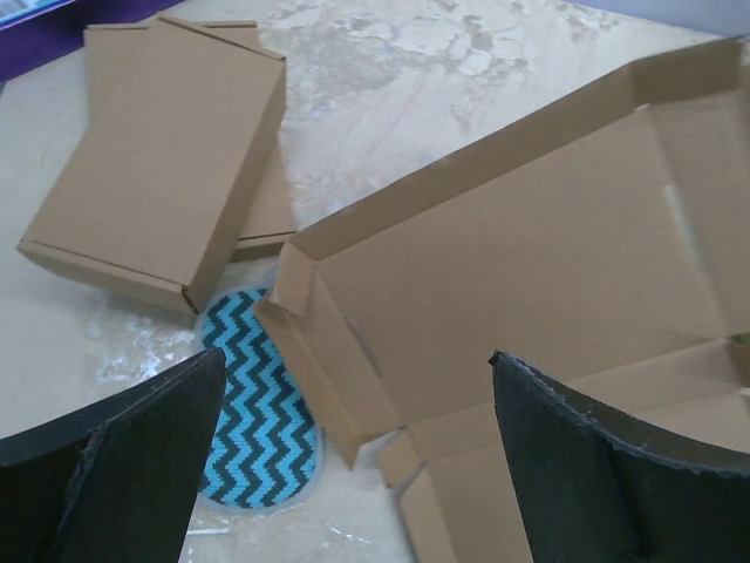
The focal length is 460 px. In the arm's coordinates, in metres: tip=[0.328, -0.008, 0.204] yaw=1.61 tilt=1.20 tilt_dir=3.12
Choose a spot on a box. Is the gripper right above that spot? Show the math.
Box: at (129, 223)
Spot straight below the gripper: (327, 406)
Error right in the picture ≈ -0.119 m
Error up in the picture ≈ 0.093 m
Picture right, in the arm's axes = (cos(yaw), sin(yaw)) = (cos(1.61), sin(1.61)) = (-0.039, 0.999)
Picture up, in the arm's axes = (-sin(yaw), cos(yaw)) = (-0.999, -0.039)
Move = error right * picture right + error up * picture up = -0.119 * (-0.039, 0.999) + 0.093 * (-0.999, -0.039) = (-0.088, -0.123) m
Goal = tip + move = (0.328, -0.008) + (-0.088, -0.123) = (0.240, -0.131) m
Distance to move = sqrt((-0.088)^2 + (-0.123)^2) = 0.151 m
Lined up (within 0.02 m)? 0.151 >= 0.02, so no
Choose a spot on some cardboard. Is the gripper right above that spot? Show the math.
Cardboard: at (113, 43)
Spot straight below the gripper: (327, 406)
Error right in the picture ≈ -0.178 m
Error up in the picture ≈ 0.266 m
Picture right, in the arm's axes = (cos(yaw), sin(yaw)) = (cos(1.61), sin(1.61)) = (-0.039, 0.999)
Picture up, in the arm's axes = (-sin(yaw), cos(yaw)) = (-0.999, -0.039)
Move = error right * picture right + error up * picture up = -0.178 * (-0.039, 0.999) + 0.266 * (-0.999, -0.039) = (-0.259, -0.188) m
Goal = tip + move = (0.328, -0.008) + (-0.259, -0.188) = (0.069, -0.196) m
Distance to move = sqrt((-0.259)^2 + (-0.188)^2) = 0.320 m
Lined up (within 0.02 m)? 0.320 >= 0.02, so no
